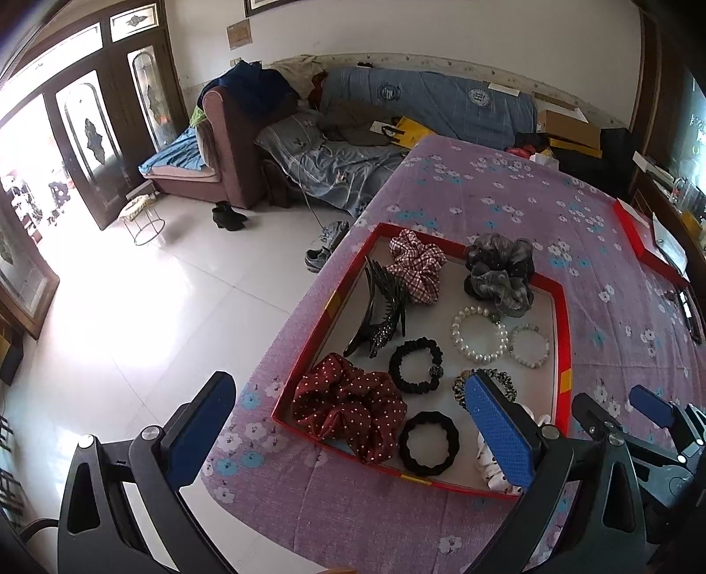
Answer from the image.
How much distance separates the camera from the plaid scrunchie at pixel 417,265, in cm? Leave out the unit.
28.8
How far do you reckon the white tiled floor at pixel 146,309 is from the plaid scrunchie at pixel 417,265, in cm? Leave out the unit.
168.2
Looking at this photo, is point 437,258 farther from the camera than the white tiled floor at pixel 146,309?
No
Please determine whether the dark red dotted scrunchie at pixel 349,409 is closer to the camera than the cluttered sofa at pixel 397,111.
Yes
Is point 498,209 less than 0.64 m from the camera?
Yes
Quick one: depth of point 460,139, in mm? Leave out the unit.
1338
